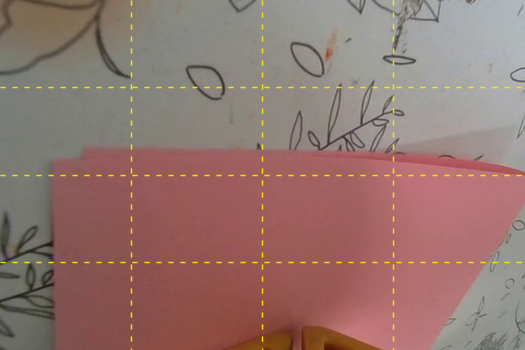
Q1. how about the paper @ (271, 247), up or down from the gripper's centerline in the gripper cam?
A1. up

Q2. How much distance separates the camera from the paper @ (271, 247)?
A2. roughly 3 inches

